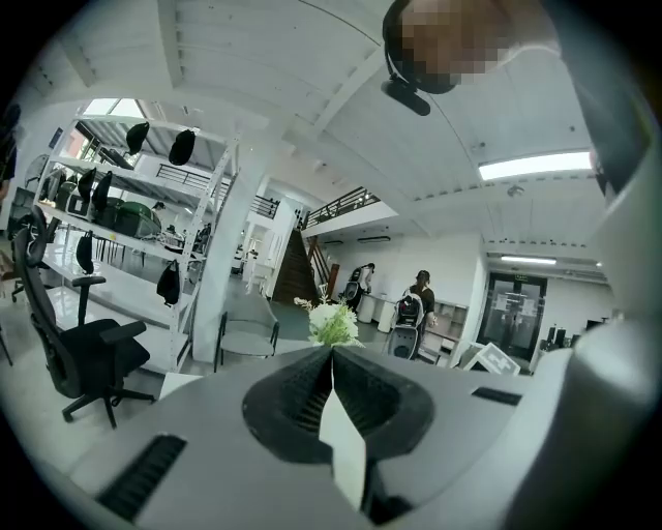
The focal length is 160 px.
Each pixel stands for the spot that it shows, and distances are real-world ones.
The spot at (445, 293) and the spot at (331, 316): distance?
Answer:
Close to 3.23 meters.
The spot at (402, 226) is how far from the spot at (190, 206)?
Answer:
My estimate is 3.76 meters.
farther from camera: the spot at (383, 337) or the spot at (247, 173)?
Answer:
The more distant is the spot at (383, 337).
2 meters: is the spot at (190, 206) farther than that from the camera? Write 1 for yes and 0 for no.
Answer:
0
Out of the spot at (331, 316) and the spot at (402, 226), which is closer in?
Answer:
I'd say the spot at (331, 316).
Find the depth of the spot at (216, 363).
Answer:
1.01 meters.
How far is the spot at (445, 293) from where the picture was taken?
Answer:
2.65 meters from the camera.
